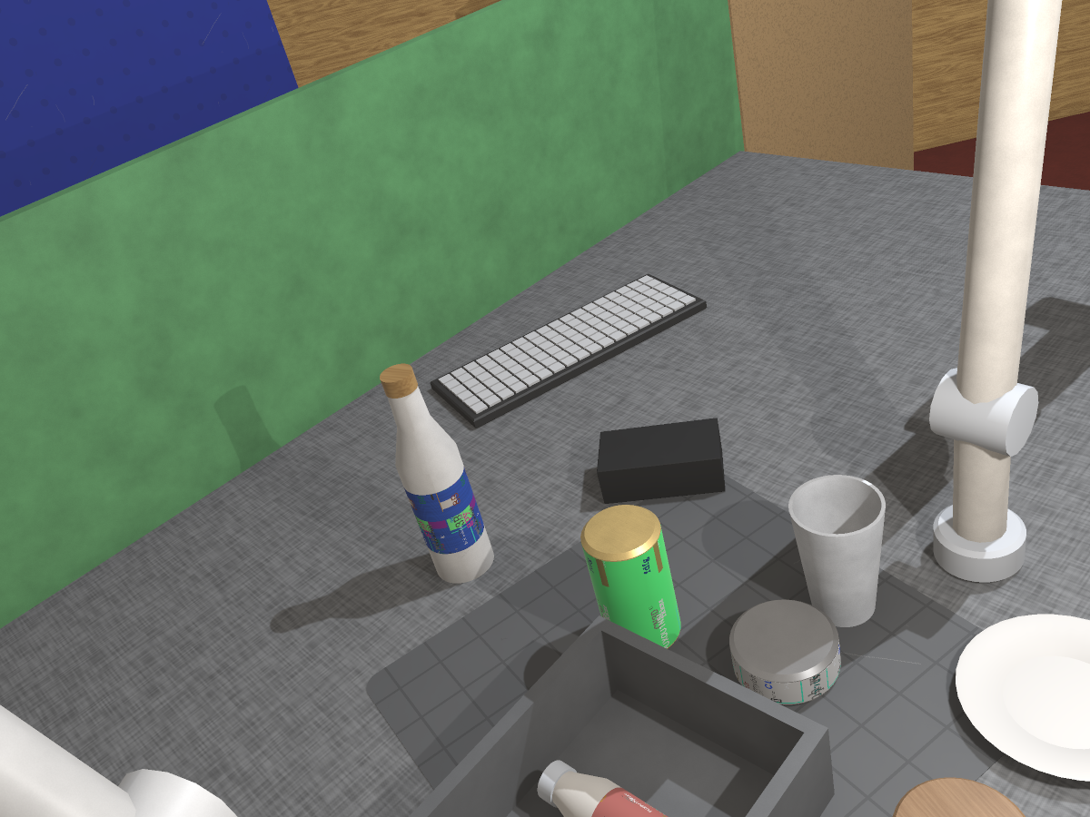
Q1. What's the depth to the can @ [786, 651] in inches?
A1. Approximately 29.5 inches

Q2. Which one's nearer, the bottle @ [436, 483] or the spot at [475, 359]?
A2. The bottle @ [436, 483]

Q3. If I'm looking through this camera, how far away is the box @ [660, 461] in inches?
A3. Approximately 37.9 inches

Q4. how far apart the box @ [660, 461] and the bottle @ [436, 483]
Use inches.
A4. Approximately 9.1 inches

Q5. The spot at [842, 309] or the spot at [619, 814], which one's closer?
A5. The spot at [619, 814]

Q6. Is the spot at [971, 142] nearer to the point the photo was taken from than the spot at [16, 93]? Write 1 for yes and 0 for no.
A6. 0

